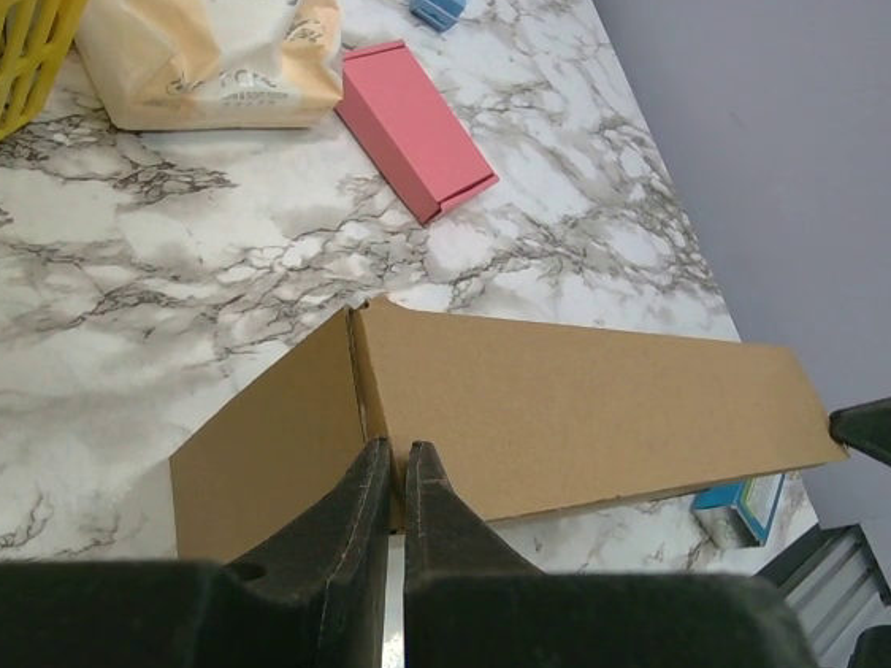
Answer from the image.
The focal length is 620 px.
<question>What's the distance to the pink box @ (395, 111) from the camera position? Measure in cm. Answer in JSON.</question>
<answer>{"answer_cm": 44.0}</answer>
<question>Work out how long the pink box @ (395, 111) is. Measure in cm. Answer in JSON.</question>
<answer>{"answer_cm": 13.0}</answer>
